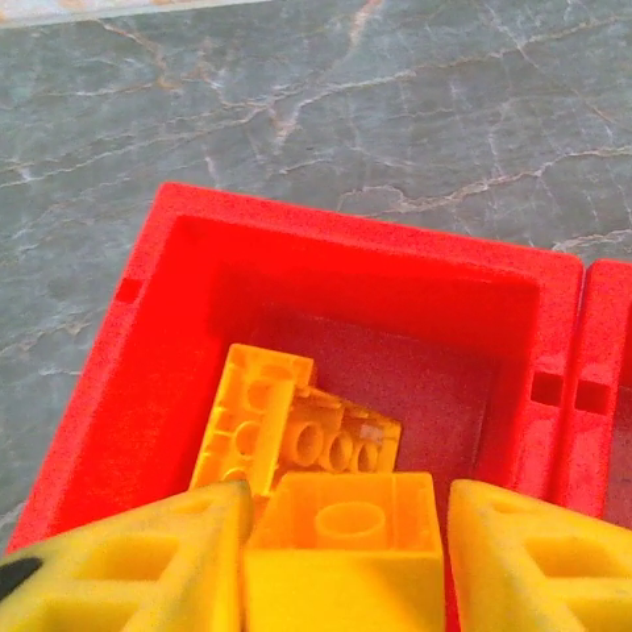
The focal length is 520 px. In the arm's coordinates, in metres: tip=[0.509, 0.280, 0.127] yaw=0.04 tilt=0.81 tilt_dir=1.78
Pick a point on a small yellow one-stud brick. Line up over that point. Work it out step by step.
Small yellow one-stud brick: at (342, 553)
Where the gripper would land: (356, 504)
Offset right in the image ≈ 0.000 m
Offset up in the image ≈ -0.007 m
Image right, in the arm's axes = (cos(yaw), sin(yaw)) = (cos(0.04), sin(0.04)) = (0.999, 0.040)
Image up, in the arm's axes = (-sin(yaw), cos(yaw)) = (-0.040, 0.999)
Move = offset right * image right + offset up * image up = 0.000 * (0.999, 0.040) + (-0.007) * (-0.040, 0.999) = (0.000, -0.007) m
New position = tip + move = (0.509, 0.280) + (0.000, -0.007) = (0.509, 0.273) m
Distance to move = sqrt(0.000^2 + (-0.007)^2) = 0.007 m
Lined up before moving (within 0.02 m)? 0.007 < 0.02, so yes
